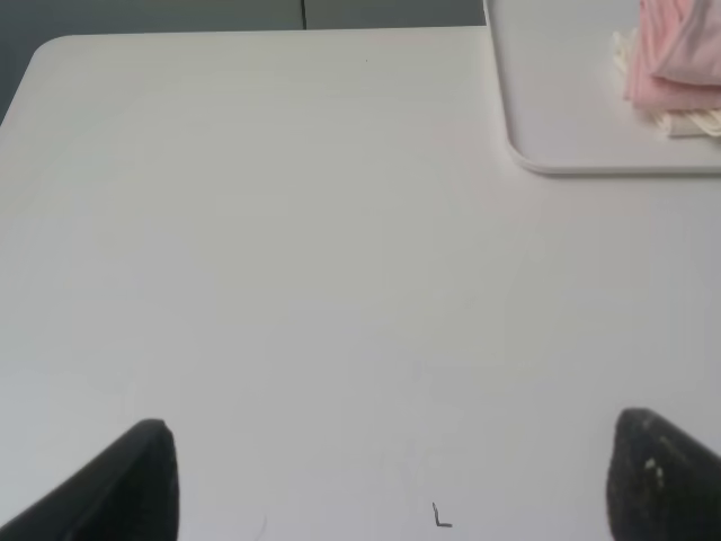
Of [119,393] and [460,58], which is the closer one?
[119,393]

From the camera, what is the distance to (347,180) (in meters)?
0.514

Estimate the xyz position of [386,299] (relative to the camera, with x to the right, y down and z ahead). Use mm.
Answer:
(18, 21, 446)

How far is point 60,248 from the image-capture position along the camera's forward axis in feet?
1.543

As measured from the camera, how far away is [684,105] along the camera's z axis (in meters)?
0.525

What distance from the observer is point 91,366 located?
413 millimetres

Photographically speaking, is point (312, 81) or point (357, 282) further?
point (312, 81)

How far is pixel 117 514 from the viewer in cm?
8.6

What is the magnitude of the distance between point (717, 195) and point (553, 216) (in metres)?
0.125

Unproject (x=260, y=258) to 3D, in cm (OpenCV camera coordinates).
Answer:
(-6.7, -0.5, 46.6)

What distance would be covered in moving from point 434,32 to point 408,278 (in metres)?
0.289

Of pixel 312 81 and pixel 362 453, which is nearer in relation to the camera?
pixel 362 453

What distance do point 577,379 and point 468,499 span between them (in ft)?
0.337

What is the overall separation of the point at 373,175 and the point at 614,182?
0.180m

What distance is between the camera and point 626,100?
573 millimetres

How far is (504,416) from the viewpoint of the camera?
15.54 inches

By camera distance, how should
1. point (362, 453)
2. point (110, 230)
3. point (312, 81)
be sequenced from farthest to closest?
point (312, 81), point (110, 230), point (362, 453)

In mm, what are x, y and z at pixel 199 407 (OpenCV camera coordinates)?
(-91, 81, 396)

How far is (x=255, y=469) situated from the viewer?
37.3 cm

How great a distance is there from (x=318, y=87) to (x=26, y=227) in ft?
0.834

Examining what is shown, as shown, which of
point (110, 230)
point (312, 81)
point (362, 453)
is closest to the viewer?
point (362, 453)

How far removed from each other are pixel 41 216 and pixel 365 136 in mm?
246

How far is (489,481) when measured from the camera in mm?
370
